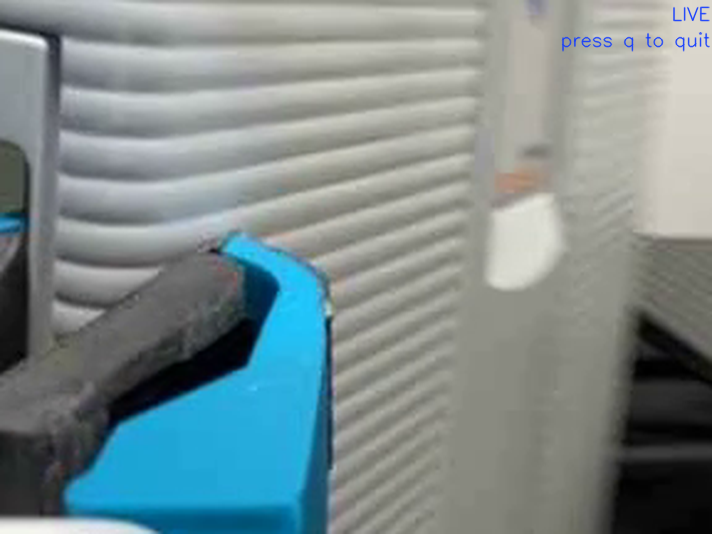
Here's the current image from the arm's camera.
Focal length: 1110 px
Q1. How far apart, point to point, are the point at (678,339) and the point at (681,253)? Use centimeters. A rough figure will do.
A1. approx. 15 cm

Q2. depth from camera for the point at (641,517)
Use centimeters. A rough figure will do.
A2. approx. 60 cm

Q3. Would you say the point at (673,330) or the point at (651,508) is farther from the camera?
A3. the point at (651,508)

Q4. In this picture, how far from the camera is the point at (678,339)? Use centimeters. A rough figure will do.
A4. approx. 49 cm

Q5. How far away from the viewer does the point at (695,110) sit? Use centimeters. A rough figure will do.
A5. approx. 68 cm

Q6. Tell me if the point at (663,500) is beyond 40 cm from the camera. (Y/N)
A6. Y

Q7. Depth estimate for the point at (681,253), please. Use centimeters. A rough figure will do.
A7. approx. 63 cm

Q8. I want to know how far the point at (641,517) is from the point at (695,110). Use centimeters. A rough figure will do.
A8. approx. 25 cm

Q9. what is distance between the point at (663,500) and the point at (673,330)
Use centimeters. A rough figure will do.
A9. approx. 15 cm

